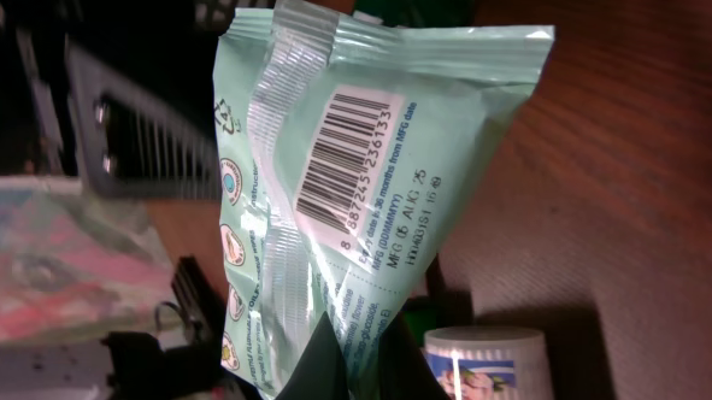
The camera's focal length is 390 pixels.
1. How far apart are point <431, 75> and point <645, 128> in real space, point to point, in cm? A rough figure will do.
about 23 centimetres
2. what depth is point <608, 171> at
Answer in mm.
about 246 millimetres
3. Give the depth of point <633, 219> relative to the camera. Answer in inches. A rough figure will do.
about 9 inches
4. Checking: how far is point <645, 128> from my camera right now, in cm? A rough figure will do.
about 23 centimetres
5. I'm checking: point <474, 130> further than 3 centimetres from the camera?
yes
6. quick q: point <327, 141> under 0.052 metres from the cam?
no
